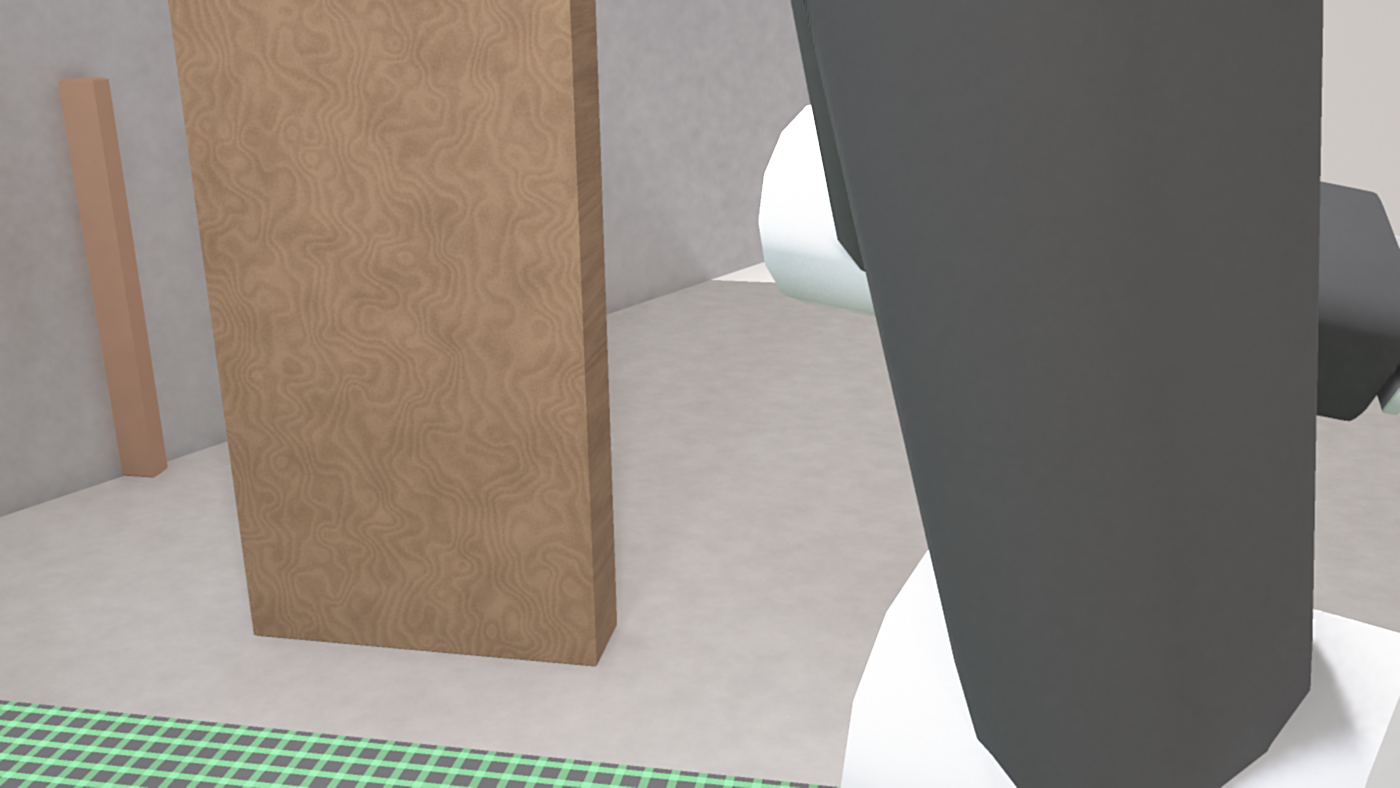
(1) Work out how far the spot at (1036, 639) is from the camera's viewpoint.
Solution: Around 0.21 meters.
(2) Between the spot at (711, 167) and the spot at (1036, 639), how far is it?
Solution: approx 4.14 meters
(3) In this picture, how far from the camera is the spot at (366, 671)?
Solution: 2.16 meters, roughly.
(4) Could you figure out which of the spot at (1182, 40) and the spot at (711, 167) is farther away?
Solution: the spot at (711, 167)
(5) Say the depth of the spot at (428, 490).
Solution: Estimated at 2.11 meters.
